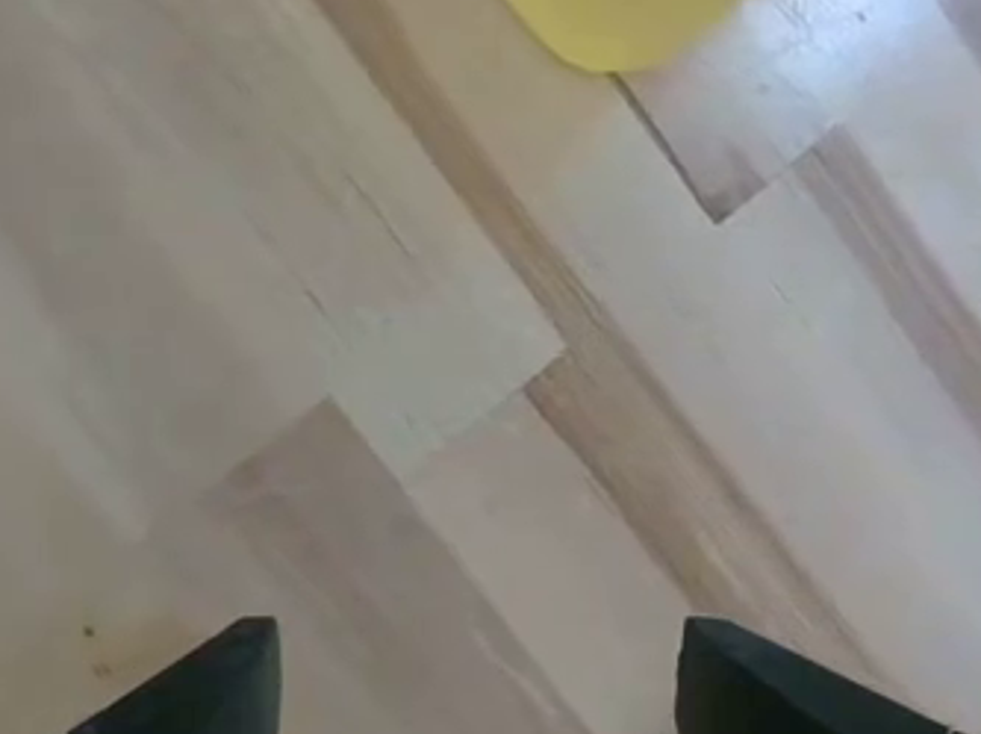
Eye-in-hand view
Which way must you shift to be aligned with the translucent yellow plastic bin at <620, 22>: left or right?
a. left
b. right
b.
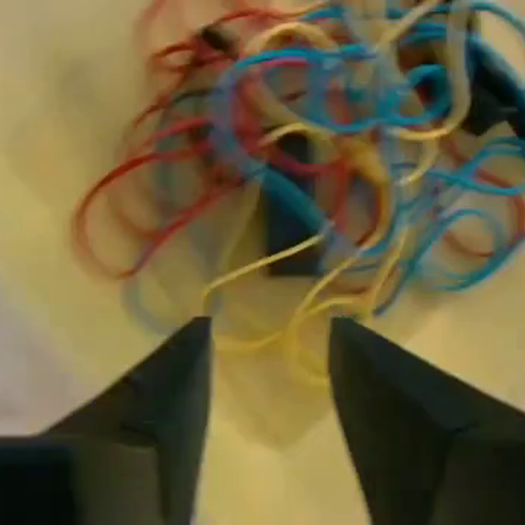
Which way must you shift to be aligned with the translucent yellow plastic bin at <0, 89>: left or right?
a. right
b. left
b.
